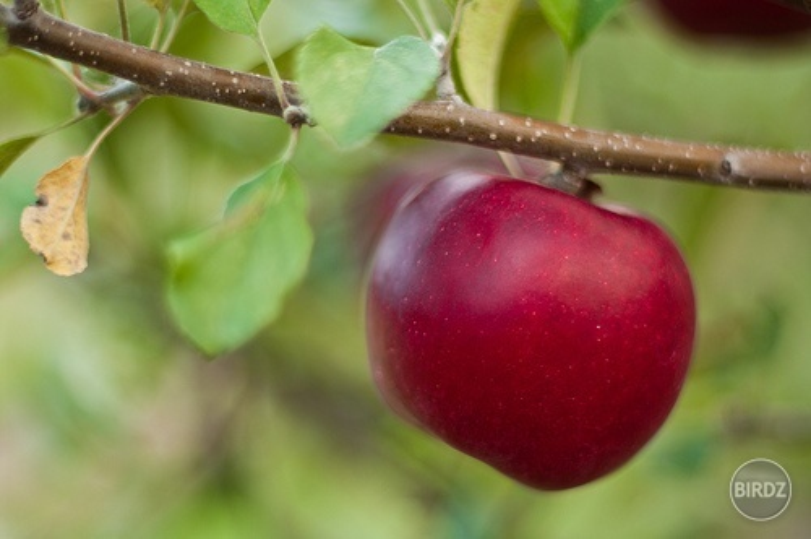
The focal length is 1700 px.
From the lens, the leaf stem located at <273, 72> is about 0.382 metres away.
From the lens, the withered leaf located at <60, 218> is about 0.407 metres away.
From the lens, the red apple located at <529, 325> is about 0.409 metres away.
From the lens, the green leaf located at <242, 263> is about 0.382 metres away.
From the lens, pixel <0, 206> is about 0.579 metres away.
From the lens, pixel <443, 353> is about 0.416 metres away.
